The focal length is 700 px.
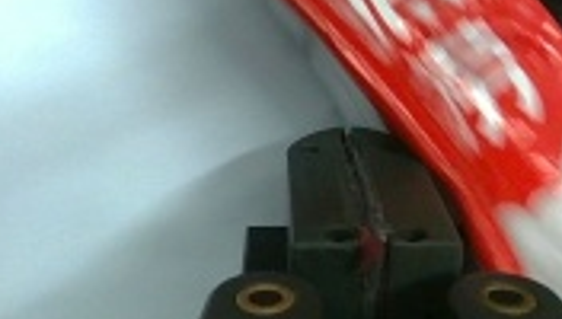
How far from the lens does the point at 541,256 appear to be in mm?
84

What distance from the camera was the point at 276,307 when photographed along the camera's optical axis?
7.0cm

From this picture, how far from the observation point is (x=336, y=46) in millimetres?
89

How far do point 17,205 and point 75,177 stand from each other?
1.1cm

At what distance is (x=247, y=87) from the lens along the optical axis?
12.6 centimetres

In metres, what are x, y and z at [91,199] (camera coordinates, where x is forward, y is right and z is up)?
(0.119, -0.033, -0.007)

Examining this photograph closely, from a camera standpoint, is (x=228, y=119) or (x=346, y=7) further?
(x=228, y=119)

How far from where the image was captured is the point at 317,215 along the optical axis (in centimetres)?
8.1

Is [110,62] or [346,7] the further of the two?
[110,62]

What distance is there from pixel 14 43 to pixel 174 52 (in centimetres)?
2.9

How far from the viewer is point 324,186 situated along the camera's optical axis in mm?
86

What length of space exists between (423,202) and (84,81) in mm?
71

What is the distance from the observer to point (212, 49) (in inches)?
5.05

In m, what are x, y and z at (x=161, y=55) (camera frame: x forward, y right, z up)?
(0.127, -0.022, 0.019)

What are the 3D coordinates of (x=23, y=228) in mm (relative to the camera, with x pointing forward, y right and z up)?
(117, -43, -12)

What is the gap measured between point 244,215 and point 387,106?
1.58 inches

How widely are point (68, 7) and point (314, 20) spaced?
0.060m

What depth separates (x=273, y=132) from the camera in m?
0.123

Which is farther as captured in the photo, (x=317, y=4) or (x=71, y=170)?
(x=71, y=170)

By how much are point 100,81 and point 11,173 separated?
0.074ft

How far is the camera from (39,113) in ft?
0.405
